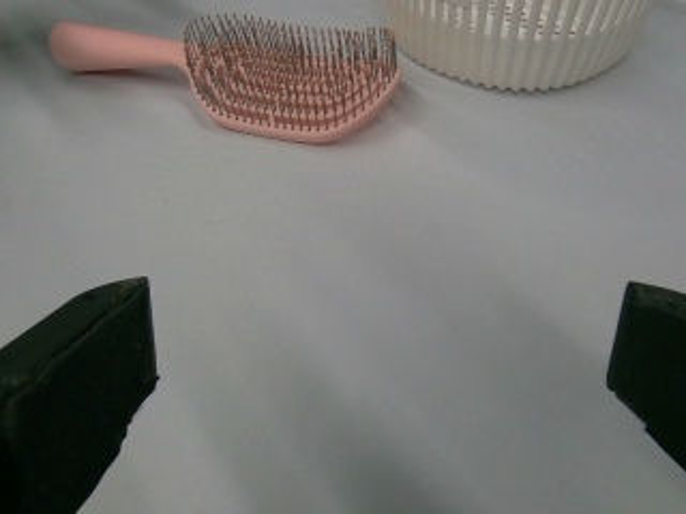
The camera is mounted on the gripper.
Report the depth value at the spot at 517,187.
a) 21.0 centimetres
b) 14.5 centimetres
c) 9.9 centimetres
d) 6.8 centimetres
a
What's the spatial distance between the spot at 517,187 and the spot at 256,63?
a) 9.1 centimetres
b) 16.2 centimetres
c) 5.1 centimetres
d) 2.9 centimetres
b
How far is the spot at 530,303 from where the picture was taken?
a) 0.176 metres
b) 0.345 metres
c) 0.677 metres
a
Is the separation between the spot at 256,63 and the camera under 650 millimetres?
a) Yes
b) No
a
